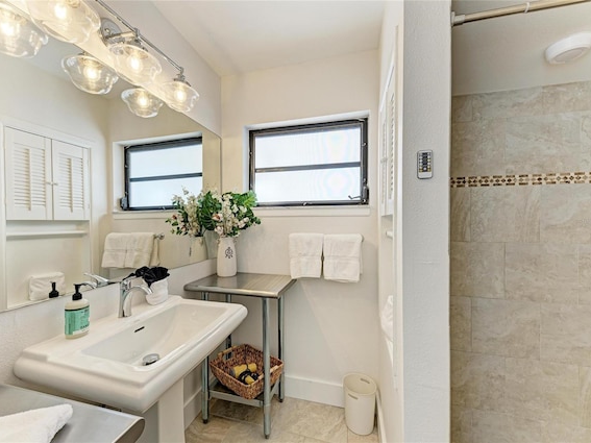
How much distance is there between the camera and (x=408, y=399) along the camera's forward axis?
2.58 feet

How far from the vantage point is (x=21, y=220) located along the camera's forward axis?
777 mm

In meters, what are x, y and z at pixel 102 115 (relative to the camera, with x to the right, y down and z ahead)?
(-0.84, -0.46, 1.06)

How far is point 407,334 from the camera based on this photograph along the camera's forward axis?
78cm

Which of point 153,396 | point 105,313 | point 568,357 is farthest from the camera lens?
point 568,357

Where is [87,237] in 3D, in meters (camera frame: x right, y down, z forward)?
(-0.86, 0.06, 1.00)

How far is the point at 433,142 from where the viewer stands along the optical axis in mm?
776

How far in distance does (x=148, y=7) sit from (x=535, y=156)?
85.6 inches

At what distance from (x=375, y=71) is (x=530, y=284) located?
152 cm

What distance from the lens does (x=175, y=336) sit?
121cm

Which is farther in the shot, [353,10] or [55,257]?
[353,10]

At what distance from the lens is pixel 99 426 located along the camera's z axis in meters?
0.47

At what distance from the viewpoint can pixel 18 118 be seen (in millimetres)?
768

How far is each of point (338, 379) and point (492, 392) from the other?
0.85 metres

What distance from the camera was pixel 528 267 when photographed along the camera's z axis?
1.40 m

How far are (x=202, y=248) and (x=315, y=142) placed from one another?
3.74 ft

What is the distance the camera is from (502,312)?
1426 mm

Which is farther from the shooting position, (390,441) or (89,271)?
(390,441)

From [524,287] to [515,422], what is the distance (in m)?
0.71

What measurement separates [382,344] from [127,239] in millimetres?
1499

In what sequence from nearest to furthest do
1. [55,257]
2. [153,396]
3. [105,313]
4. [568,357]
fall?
[153,396], [55,257], [105,313], [568,357]

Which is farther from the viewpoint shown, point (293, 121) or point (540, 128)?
point (293, 121)

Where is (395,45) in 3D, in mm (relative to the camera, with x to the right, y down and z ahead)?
(340, -607, 900)
